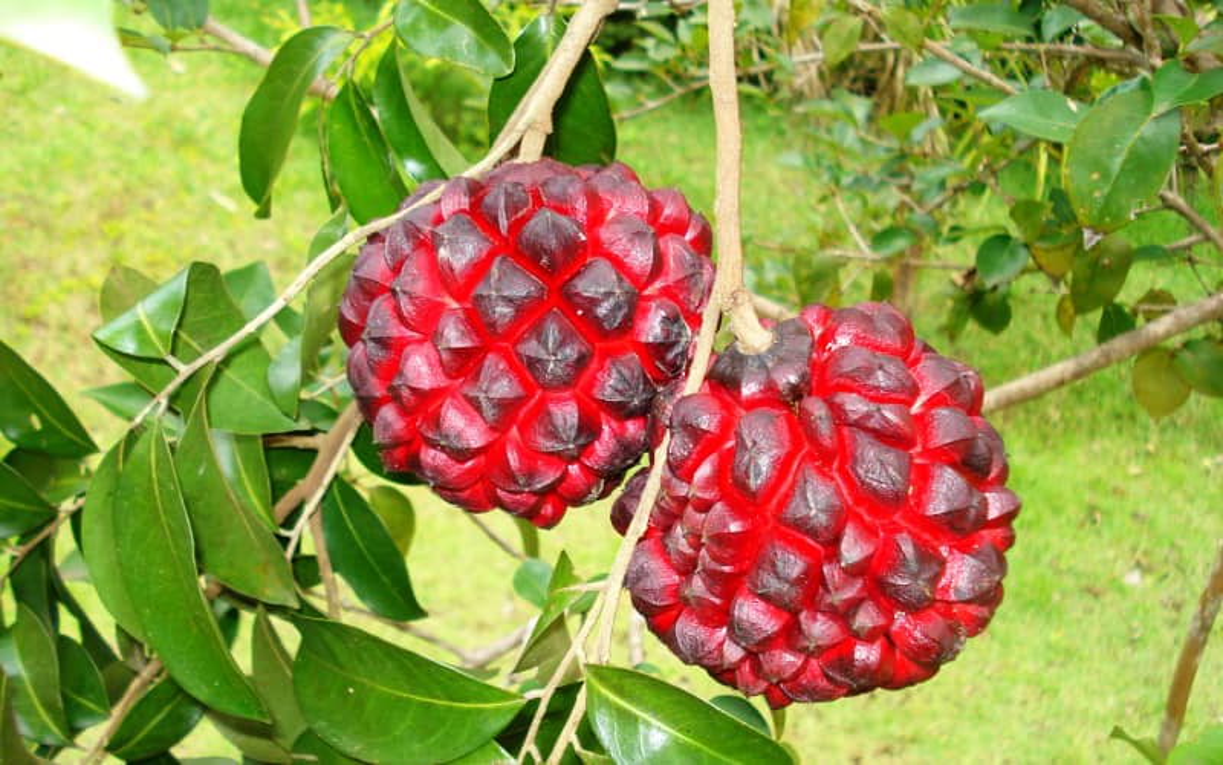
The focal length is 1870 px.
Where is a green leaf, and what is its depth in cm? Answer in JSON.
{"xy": [171, 580], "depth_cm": 54.7}
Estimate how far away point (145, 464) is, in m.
0.56
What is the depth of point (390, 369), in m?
0.52
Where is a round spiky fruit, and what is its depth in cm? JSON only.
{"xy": [824, 511], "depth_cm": 46.6}
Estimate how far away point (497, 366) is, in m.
0.50
